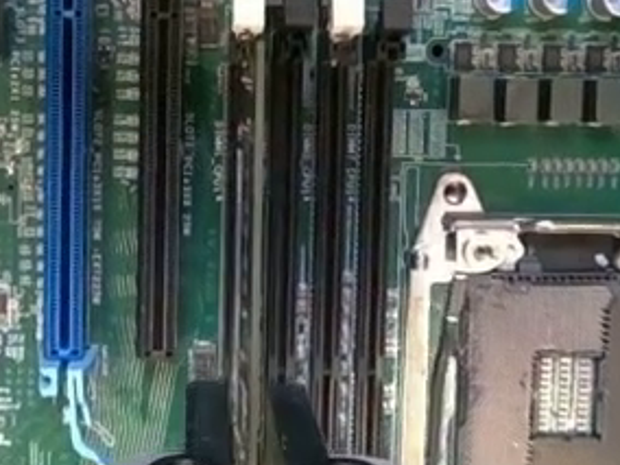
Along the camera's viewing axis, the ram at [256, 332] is 20 cm out.
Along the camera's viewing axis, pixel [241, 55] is 19 cm out.
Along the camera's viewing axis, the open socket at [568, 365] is 21 cm out.
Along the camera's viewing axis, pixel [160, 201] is 19 cm out.
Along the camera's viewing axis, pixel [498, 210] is 21 cm out.
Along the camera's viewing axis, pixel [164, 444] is 20 cm out.
